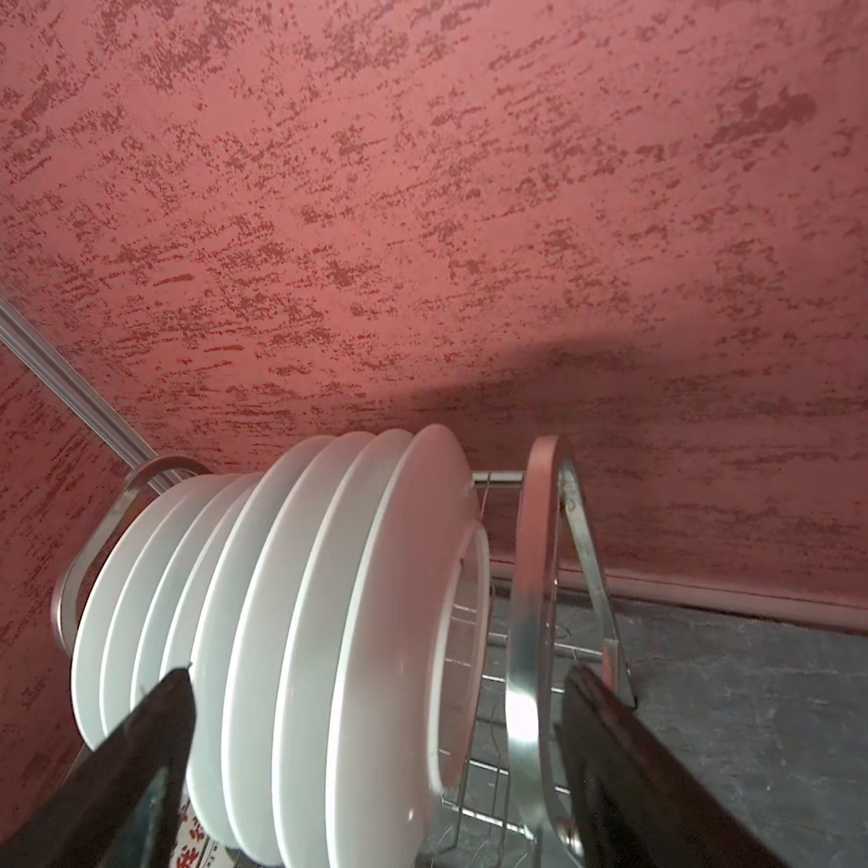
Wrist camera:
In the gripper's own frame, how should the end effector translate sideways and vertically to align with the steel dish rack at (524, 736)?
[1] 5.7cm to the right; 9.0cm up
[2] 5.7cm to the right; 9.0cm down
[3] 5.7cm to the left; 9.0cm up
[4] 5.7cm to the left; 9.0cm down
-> 2
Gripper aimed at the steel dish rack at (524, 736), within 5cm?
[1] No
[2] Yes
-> 1
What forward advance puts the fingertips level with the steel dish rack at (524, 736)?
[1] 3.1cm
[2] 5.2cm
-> 2
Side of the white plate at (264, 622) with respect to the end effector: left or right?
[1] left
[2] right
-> 1
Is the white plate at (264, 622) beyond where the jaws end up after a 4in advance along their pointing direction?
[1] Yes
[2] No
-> 2
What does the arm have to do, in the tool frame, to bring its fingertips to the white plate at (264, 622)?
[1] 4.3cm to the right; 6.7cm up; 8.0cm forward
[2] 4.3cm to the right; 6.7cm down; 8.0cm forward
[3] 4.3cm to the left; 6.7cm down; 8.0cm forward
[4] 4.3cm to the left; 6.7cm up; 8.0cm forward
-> 3
